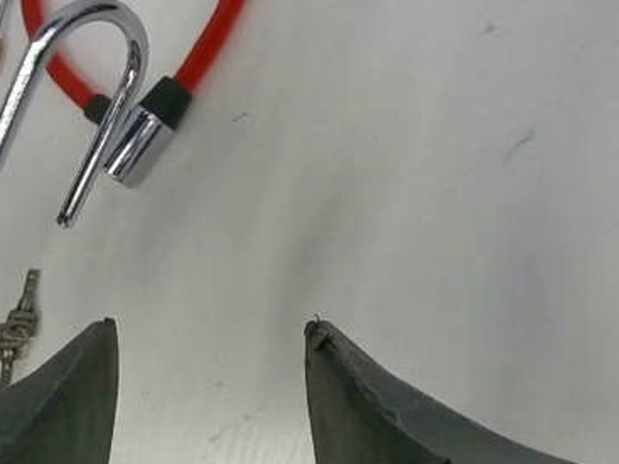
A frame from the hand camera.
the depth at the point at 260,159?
334mm

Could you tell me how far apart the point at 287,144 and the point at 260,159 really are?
15mm

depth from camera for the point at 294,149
330mm

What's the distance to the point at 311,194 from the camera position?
320mm

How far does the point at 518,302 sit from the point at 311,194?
104mm

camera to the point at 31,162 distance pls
381mm

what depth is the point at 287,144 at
331mm

